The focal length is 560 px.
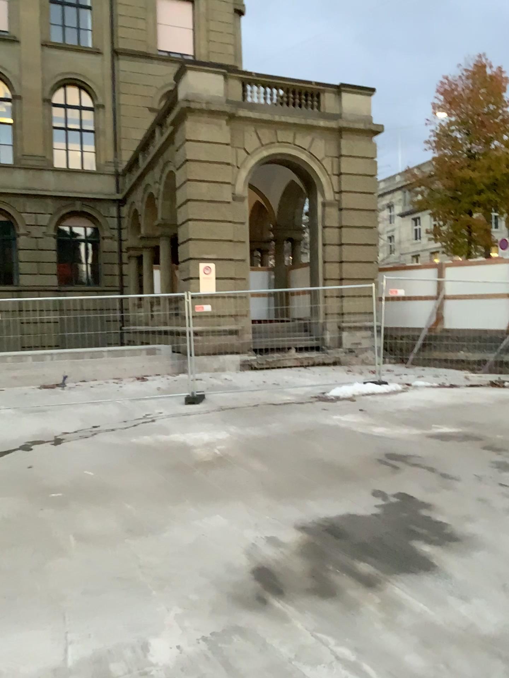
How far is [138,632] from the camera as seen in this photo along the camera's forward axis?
2.72 meters

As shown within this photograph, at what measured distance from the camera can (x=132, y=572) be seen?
3377 mm

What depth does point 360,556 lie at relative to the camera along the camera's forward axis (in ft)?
11.3

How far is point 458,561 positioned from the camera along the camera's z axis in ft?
10.9

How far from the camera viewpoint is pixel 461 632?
2.61 metres

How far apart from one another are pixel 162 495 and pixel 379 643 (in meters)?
2.59

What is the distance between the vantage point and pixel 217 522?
413 centimetres

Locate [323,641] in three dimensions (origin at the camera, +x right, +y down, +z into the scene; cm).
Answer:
(32, 143, 260)

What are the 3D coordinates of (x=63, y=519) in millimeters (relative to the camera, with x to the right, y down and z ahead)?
(-1450, 1434, 4305)

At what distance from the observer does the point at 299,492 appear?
15.4ft

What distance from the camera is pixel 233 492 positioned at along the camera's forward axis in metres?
4.77

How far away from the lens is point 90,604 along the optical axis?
3020 mm

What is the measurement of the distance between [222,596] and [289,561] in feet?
1.78

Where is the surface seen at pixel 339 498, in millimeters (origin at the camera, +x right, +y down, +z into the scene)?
(692, 1341, 4539)
